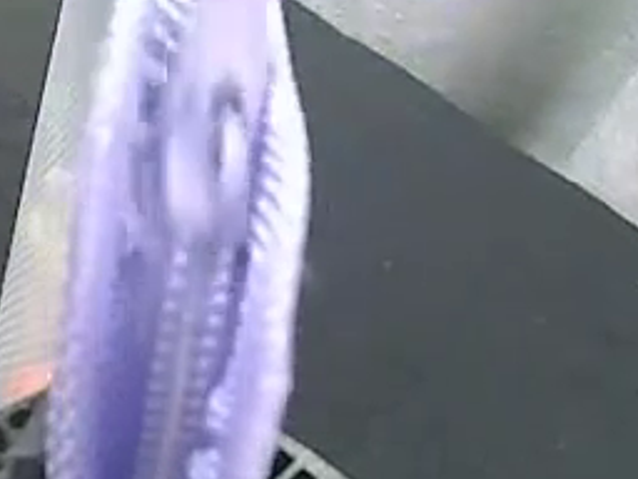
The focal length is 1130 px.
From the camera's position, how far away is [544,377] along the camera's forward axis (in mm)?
396

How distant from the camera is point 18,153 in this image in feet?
1.27

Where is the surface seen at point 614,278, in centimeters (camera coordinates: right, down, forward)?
(11.2, 1.5, 45.1)

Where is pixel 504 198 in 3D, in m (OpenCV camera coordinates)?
(0.074, -0.017, 0.464)

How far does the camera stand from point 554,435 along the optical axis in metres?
0.38

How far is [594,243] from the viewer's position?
0.46 metres

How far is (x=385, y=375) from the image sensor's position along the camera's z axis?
372 mm

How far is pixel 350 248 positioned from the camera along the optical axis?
41.0cm

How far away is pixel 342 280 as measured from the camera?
15.64 inches

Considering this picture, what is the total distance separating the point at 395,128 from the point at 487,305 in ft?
0.32

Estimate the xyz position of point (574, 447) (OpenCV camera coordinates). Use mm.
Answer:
(81, 67, 377)

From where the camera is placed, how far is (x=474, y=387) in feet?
1.25

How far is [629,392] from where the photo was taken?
0.41 metres
